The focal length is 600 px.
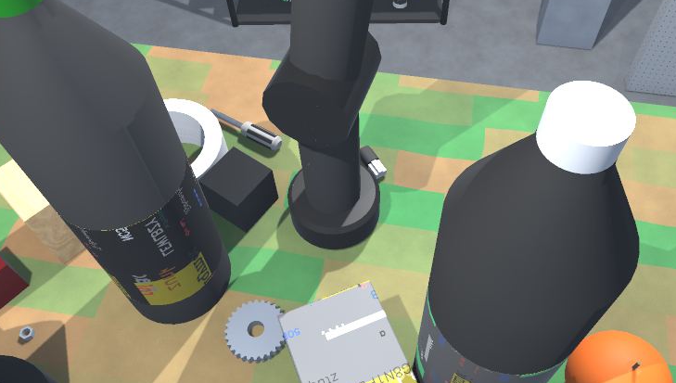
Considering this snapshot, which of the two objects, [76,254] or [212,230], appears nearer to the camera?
[212,230]

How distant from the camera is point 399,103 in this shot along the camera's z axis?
2.043ft

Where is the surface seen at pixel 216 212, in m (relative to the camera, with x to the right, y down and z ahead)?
(-0.112, 0.020, 0.558)

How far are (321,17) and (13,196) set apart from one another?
1.021 ft

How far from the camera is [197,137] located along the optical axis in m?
0.590

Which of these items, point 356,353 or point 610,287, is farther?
point 356,353

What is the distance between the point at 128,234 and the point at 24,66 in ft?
0.419

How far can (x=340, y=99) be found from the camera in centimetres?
37.5

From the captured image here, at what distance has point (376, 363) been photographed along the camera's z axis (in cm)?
40.5

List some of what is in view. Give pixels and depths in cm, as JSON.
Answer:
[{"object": "screwdriver", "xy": [253, 132], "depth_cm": 59.0}, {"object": "gear", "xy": [243, 327], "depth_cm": 48.6}, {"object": "bottle", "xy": [529, 253], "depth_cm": 23.6}]

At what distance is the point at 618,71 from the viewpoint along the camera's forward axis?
1.640m

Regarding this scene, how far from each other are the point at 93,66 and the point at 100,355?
279 millimetres

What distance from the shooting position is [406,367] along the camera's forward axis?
0.402 metres

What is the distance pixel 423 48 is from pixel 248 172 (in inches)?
51.16

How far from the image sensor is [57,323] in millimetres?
506

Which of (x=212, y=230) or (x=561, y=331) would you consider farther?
(x=212, y=230)

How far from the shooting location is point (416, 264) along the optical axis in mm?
520

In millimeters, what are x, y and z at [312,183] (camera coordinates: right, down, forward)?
(-21, -7, 482)
